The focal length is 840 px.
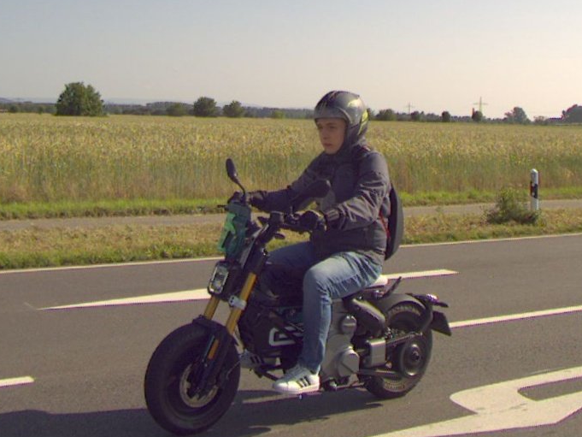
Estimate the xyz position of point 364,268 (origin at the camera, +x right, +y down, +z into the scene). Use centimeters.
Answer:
(38, 25, 460)

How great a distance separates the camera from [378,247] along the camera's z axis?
472 centimetres

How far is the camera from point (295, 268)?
4.81 meters

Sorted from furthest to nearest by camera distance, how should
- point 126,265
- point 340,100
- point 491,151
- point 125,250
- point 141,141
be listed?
1. point 491,151
2. point 141,141
3. point 125,250
4. point 126,265
5. point 340,100

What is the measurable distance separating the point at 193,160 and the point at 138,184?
84.2 inches

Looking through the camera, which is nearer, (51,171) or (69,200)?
(69,200)

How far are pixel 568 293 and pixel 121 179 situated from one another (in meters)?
12.6

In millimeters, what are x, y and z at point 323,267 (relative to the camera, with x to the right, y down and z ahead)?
(170, 252, 4752)

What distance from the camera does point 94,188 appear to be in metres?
18.3

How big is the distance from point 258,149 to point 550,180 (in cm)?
902

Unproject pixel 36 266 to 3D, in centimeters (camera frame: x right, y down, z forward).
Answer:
(-273, 49, 886)

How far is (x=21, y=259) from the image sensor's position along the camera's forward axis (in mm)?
9332

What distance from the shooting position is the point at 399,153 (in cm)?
466

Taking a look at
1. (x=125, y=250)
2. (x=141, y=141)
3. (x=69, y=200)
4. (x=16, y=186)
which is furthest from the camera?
(x=141, y=141)

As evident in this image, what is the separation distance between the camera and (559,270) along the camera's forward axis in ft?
31.8

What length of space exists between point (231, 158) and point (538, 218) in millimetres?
8405

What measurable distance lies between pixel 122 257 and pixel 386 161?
5.61m

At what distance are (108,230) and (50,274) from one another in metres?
3.54

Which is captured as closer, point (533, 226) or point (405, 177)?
point (405, 177)

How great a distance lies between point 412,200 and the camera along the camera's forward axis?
16.2 feet

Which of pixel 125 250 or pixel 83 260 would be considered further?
pixel 125 250

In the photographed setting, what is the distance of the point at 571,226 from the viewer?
47.3 feet

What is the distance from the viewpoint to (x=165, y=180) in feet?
64.1
